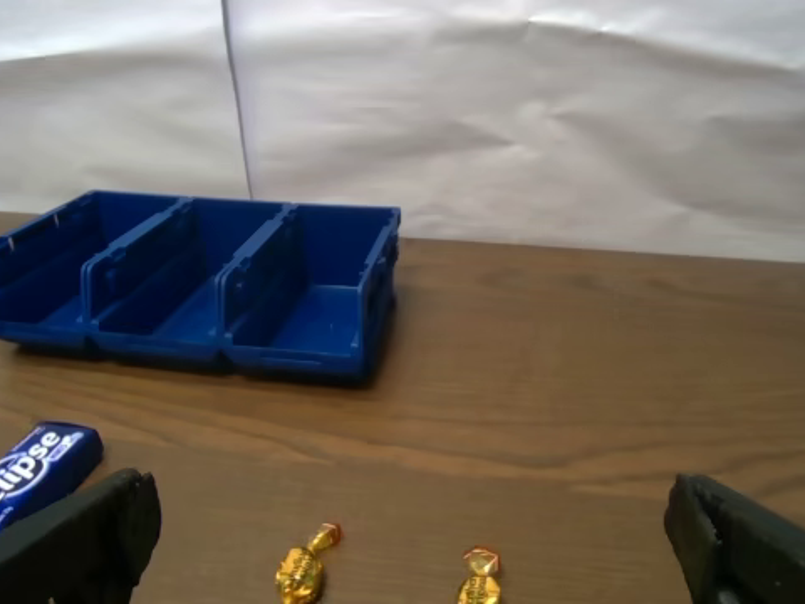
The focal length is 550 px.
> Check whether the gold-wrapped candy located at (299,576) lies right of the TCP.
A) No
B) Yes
A) No
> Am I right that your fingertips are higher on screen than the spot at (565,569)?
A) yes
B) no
A) yes
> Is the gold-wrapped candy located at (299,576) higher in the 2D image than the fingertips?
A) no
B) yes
A) no
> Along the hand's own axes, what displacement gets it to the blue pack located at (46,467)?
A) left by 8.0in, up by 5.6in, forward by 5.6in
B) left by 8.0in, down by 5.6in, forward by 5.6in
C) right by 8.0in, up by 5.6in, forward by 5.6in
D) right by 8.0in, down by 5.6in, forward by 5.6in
B) left by 8.0in, down by 5.6in, forward by 5.6in
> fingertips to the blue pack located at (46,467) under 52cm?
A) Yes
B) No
A) Yes
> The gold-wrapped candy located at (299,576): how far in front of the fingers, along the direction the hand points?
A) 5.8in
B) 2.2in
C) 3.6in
C) 3.6in
